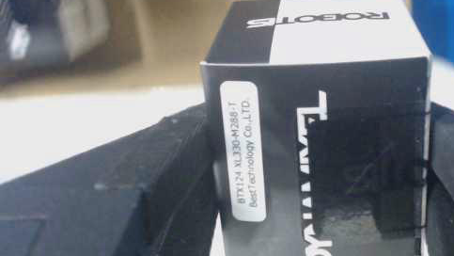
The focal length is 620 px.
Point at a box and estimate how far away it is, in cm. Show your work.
Location: (316, 80)
Endpoints: (214, 146), (426, 137)
Size in the image = √((426 − 214)² + (146 − 137)²) = 212 px
True size ≈ 4.6 cm
Distance = focal length × true size ÷ size in the image = 620 × 4.6 ÷ 212 = 13.5 cm
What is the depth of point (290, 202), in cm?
14.2
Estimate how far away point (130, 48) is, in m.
0.35
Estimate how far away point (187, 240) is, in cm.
12.7
